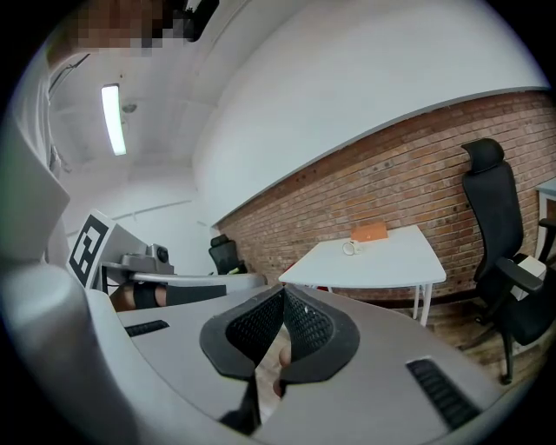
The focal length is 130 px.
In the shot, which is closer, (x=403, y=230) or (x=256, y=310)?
(x=256, y=310)

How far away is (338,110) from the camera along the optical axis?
2.185 feet

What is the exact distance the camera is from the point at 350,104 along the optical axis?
60.6cm

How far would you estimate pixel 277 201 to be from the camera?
1378mm

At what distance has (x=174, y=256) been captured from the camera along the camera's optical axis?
6.700ft

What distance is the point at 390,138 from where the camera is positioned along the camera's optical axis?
620 millimetres

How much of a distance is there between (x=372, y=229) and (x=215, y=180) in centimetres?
217.0

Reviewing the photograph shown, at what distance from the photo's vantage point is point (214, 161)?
1.84 metres

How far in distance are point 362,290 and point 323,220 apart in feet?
2.41

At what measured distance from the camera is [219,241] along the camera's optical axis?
2.15 meters

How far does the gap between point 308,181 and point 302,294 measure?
43.29 inches

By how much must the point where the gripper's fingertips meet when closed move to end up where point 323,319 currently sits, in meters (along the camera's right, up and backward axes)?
(0.031, -0.004, 0.043)

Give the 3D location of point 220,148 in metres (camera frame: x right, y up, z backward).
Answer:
(-0.895, 1.037, -1.652)

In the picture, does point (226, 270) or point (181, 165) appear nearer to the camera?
point (226, 270)

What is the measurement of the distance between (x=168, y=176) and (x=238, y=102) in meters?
2.25

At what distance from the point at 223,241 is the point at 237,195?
100.9 centimetres

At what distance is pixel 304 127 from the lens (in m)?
0.84

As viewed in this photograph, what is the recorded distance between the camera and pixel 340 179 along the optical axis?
91.8 centimetres

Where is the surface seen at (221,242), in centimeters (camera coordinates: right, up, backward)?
(-107.3, -38.3, -216.1)

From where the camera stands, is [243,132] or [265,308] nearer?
[265,308]

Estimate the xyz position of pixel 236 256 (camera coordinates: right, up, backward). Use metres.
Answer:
(-0.789, -0.633, -2.158)

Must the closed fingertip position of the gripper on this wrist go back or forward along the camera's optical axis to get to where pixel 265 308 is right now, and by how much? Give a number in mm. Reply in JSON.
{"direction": "back", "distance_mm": 29}

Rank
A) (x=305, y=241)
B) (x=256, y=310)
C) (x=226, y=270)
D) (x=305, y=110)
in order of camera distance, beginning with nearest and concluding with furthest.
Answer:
(x=256, y=310)
(x=305, y=110)
(x=305, y=241)
(x=226, y=270)

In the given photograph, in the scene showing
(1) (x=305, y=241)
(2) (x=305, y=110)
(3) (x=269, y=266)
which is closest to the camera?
(2) (x=305, y=110)

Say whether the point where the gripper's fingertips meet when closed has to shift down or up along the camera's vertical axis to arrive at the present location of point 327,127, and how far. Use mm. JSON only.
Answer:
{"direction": "up", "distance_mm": 675}

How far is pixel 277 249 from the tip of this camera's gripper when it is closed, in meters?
1.48

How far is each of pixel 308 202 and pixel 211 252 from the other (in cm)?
184.9
